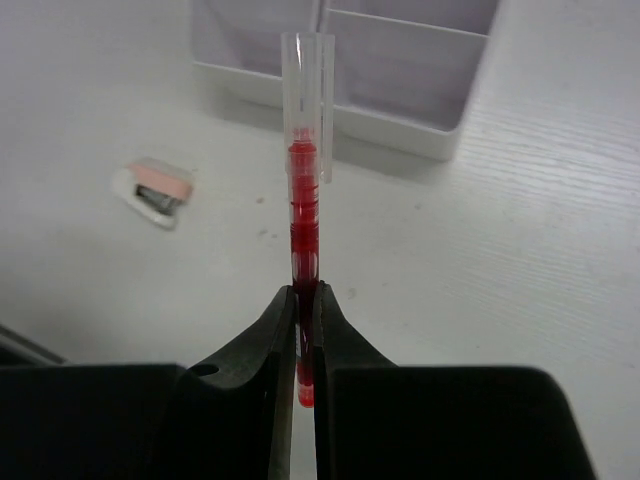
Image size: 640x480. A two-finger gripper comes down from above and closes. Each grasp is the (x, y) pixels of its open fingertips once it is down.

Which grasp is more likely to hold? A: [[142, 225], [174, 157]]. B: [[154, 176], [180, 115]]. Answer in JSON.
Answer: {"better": "A", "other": "finger_hits_object"}

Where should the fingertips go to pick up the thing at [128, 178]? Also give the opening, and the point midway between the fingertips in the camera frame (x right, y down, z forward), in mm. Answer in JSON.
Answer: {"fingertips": [[143, 220], [171, 161]], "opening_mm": 59, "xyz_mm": [-148, -46, 352]}

